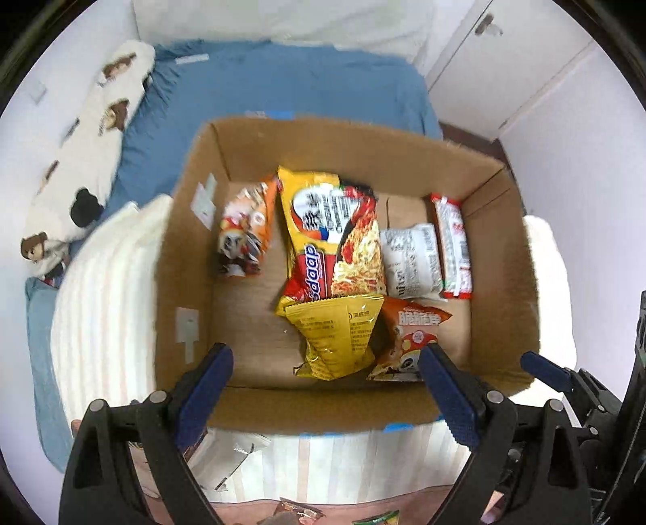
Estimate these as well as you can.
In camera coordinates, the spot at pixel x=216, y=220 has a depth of 0.25 metres.
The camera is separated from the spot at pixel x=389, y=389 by 0.24 metres.
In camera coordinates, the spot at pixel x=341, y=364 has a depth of 0.22 metres.
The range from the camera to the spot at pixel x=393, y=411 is 0.17 metres.
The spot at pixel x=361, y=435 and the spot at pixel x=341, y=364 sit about 0.11 metres from each other.
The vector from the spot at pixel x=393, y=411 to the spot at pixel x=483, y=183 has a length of 0.29 metres.
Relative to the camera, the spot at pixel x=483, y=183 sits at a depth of 0.26 metres.
